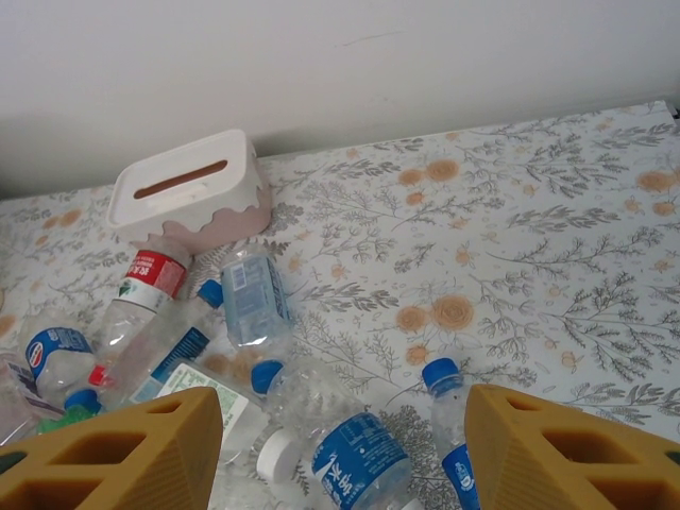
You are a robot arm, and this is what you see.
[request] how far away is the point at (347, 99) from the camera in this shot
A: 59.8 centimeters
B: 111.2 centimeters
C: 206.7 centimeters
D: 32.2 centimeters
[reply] A: 59.8 centimeters
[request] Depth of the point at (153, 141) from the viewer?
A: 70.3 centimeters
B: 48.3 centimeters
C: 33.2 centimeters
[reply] A: 70.3 centimeters
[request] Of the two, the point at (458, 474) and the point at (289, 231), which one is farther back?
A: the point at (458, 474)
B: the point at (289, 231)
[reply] B: the point at (289, 231)
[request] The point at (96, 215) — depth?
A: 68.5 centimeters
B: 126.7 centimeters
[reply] A: 68.5 centimeters
